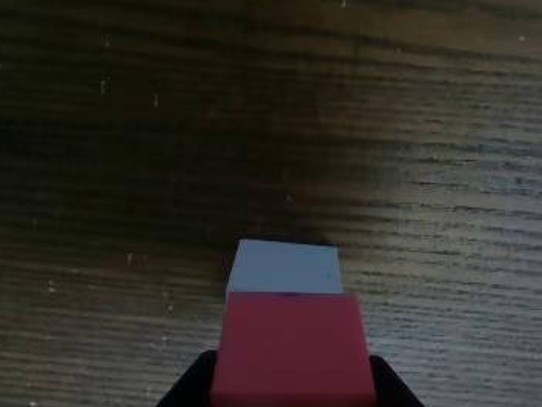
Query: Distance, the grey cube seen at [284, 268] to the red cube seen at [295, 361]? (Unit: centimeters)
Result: 3.9 cm
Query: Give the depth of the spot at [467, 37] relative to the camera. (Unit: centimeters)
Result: 11.2 cm
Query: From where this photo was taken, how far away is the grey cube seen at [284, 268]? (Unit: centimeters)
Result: 11.8 cm
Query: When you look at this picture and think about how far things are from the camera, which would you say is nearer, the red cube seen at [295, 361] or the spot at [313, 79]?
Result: the red cube seen at [295, 361]
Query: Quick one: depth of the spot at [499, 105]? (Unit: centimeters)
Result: 11.6 cm
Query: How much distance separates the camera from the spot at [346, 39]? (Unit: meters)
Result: 0.113 m
